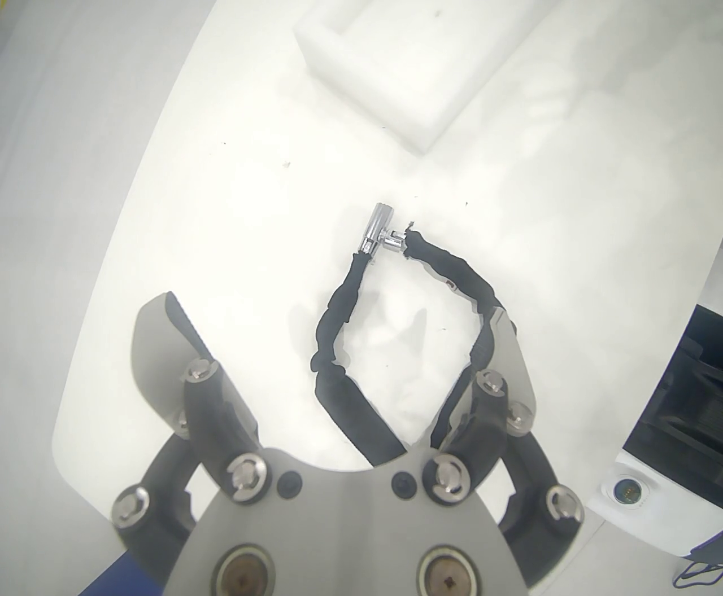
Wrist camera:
The range from the camera to the lock at <377, 229> is 26.0 cm.
The range from the camera to the surface at <157, 82> is 107.0 cm.
The surface at <396, 391> is at a depth of 27.0 cm.
With the surface at <512, 414> set to zero depth, the surface at <622, 48> sits at 13.8 cm.
